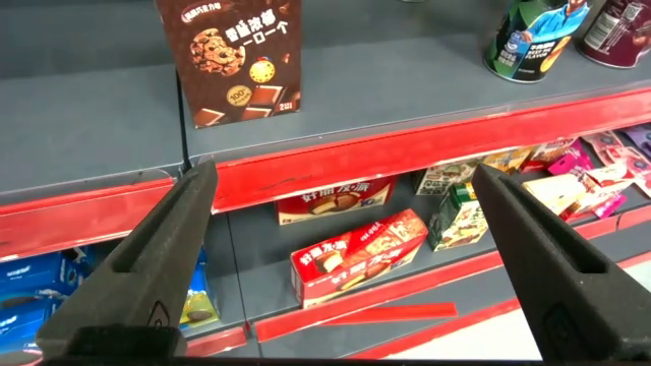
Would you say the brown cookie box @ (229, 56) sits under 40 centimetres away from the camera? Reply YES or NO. YES
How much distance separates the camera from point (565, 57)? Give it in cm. Approx. 39.4 centimetres
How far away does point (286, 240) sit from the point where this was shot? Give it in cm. Approx. 69.5 centimetres
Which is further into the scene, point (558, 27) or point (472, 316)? Point (472, 316)
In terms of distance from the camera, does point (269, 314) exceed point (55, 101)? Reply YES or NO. YES
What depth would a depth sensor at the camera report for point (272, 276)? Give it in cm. Approx. 63.9 centimetres
